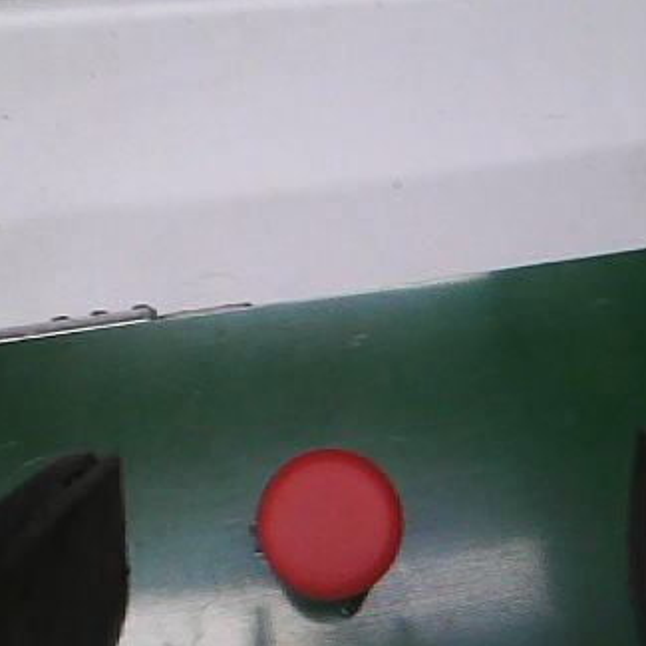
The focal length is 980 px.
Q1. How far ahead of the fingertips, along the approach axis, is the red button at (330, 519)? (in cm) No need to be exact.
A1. 13 cm

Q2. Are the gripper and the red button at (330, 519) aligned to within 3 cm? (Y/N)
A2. N

